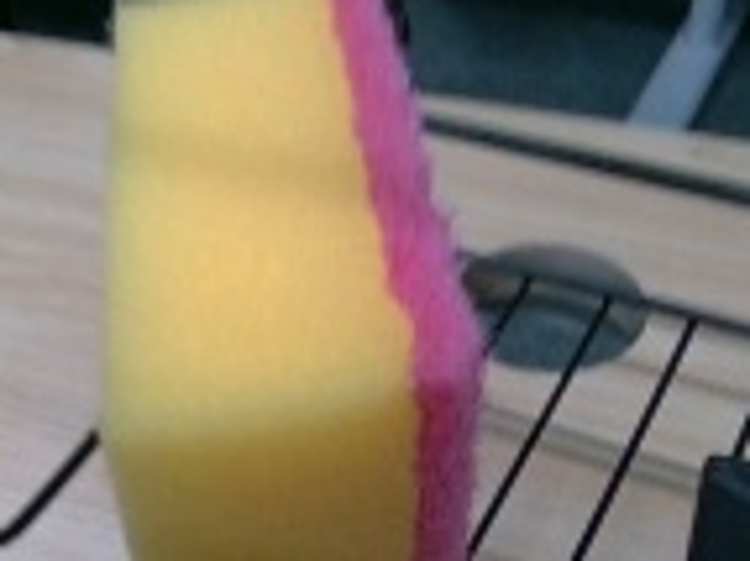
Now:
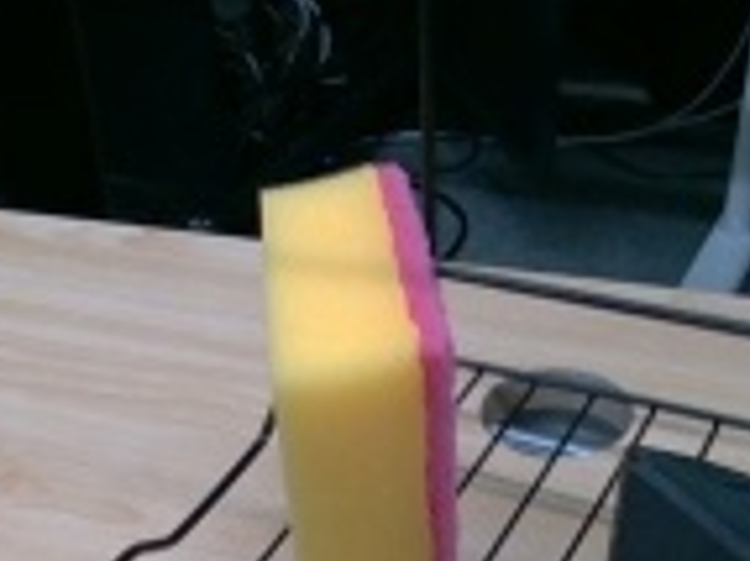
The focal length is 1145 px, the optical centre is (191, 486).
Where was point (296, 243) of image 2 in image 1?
[171, 108]
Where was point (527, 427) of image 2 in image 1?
[508, 329]
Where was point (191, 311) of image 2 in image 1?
[73, 156]
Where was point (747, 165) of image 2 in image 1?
out of view
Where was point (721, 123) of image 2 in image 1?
out of view
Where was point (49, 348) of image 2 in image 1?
out of view
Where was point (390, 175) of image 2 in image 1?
out of view
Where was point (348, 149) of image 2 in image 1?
out of view
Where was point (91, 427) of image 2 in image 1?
out of view
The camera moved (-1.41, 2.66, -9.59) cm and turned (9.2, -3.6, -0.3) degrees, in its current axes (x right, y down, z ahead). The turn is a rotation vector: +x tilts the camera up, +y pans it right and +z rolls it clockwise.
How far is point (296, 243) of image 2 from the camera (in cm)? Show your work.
Match in image 1: (171, 108)
Lens distortion: small
Without the rotation = (171, 108) rotated by (-9.2, 3.6, 0.3) degrees = (244, 303)
Disparity in y = 303 - 243 = 60 px
Pixels from centre = 303 - 486 = -183 px
Depth = (focal length × move down - pixels from centre × move ahead) / disparity = (1145 × 2.66 - (-183) × (-9.59)) / 60 = (3045.7 - 1754.97) / 60 = 1290.73 / 60 = 21.5 cm
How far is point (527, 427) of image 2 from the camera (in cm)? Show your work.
Match in image 1: (508, 329)
Lens distortion: small
Without the rotation = (508, 329) rotated by (-9.2, 3.6, 0.3) degrees = (584, 515)
Disparity in y = 515 - 427 = 88 px
Pixels from centre = 515 - 486 = 29 px
Depth = (focal length × move down - pixels from centre × move ahead) / disparity = (1145 × 2.66 - 29 × (-9.59)) / 88 = (3045.7 - (-278.11)) / 88 = 3323.81 / 88 = 37.8 cm
